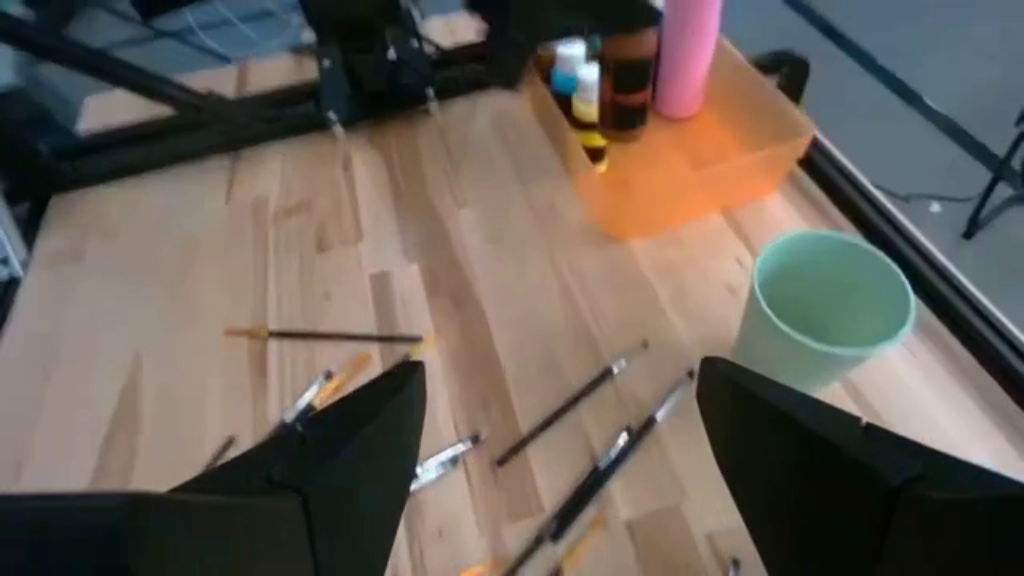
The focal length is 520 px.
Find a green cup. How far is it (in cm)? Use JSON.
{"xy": [829, 301], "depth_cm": 32.6}
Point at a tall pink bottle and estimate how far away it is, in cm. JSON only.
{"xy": [684, 26], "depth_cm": 45.7}
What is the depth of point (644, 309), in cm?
40.8
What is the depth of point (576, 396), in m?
0.369
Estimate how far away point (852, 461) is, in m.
0.064
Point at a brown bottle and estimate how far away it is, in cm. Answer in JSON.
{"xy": [631, 48], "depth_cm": 41.3}
